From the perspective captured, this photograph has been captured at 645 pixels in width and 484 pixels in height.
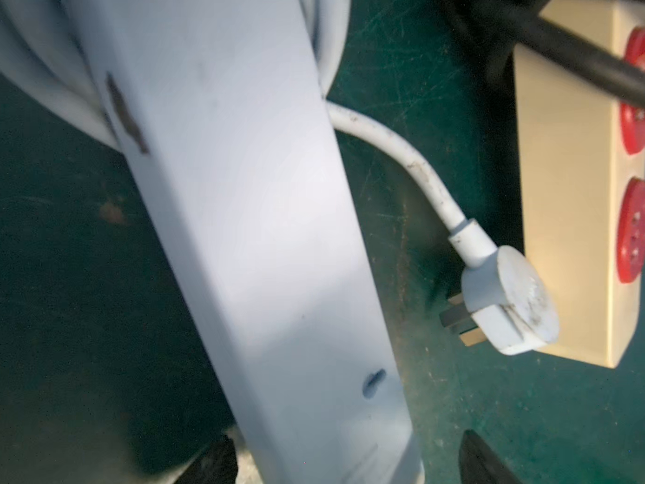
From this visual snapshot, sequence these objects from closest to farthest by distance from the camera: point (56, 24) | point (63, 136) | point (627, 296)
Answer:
point (56, 24)
point (63, 136)
point (627, 296)

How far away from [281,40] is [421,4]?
0.080m

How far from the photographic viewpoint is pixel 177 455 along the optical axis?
0.101 metres

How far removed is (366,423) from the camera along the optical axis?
8.7cm

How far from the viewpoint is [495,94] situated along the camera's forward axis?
5.30 inches

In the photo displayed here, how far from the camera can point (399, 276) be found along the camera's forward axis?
124mm

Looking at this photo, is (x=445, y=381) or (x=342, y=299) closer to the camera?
(x=342, y=299)

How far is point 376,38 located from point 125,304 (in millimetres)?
119

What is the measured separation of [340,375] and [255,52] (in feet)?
0.249

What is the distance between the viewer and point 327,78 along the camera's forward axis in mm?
86

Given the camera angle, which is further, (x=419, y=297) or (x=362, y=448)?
(x=419, y=297)

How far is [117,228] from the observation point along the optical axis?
0.096 m

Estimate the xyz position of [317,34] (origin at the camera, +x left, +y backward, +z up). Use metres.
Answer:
(0.001, -0.081, 0.048)

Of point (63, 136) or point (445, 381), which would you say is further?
point (445, 381)

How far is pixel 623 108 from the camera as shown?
92mm

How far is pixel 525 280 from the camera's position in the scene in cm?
11.0

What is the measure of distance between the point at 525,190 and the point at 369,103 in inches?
2.60

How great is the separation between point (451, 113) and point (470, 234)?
5.1 cm

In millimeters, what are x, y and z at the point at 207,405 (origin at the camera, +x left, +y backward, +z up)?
(37, -104, -51)

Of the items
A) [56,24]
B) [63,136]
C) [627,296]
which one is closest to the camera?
[56,24]

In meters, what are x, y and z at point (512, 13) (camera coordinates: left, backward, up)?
(-0.059, -0.096, 0.066)

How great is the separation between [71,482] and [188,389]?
3.8cm

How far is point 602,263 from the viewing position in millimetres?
104
